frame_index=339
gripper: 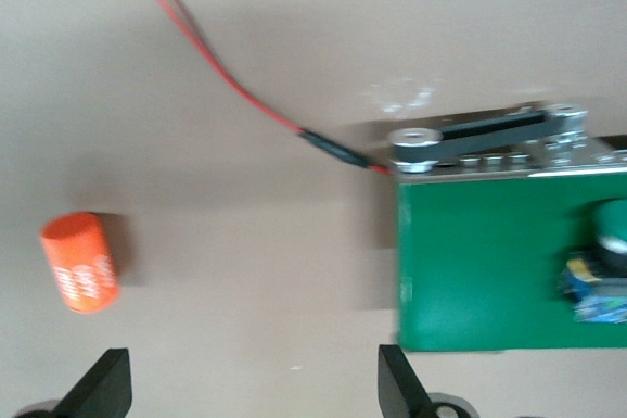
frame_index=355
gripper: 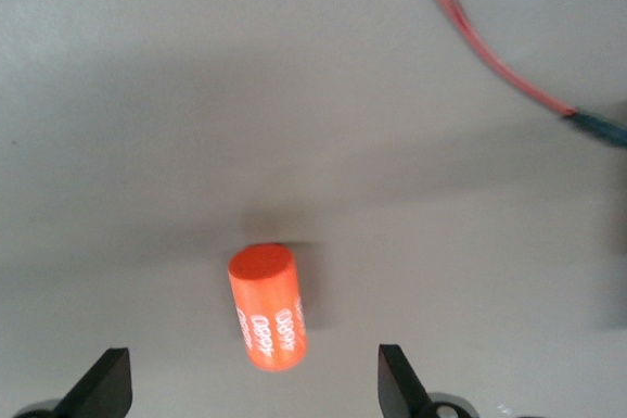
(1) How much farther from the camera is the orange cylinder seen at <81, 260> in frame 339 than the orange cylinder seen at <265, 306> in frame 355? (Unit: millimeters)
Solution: 77mm.
